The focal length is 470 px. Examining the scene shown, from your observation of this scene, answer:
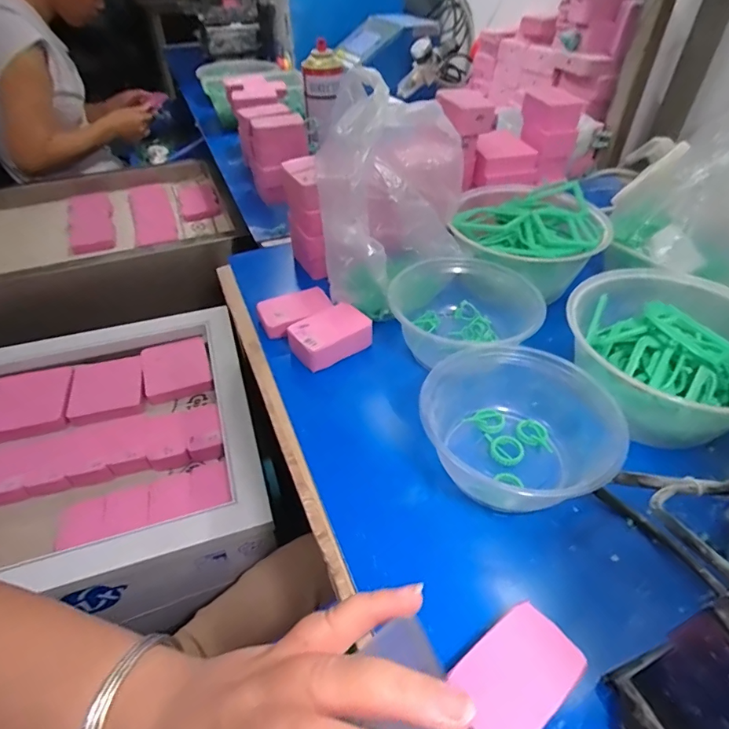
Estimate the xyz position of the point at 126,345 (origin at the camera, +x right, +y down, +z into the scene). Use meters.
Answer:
(-0.360, -0.029, 0.708)

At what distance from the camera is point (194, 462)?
58.8cm

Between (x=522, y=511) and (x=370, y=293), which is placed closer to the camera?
(x=522, y=511)

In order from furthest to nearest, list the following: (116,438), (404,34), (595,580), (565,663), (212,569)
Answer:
(404,34) → (116,438) → (212,569) → (595,580) → (565,663)

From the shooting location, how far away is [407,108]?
1.346 feet

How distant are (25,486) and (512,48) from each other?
105.4cm

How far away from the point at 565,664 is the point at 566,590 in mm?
60

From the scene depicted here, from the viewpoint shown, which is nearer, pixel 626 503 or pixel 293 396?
pixel 626 503

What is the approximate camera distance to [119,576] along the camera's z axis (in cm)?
46.0

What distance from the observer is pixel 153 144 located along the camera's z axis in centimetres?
120.7

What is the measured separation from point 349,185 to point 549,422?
24.7 cm

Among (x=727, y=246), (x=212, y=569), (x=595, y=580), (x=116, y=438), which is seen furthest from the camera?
(x=116, y=438)

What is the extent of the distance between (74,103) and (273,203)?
0.701 meters

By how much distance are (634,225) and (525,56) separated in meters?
0.561

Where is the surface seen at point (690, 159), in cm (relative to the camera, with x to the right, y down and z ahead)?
(29.9, -18.9, 43.0)

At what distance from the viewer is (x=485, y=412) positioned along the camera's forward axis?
0.383m

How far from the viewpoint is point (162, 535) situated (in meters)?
0.481

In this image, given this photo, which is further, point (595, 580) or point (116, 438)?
point (116, 438)

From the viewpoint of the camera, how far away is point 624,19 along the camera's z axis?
0.696 meters

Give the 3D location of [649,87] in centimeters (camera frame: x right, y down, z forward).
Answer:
(43.1, -41.9, 70.8)

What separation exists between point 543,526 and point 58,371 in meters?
0.675

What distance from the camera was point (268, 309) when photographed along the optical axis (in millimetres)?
476

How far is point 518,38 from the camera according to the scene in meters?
0.867
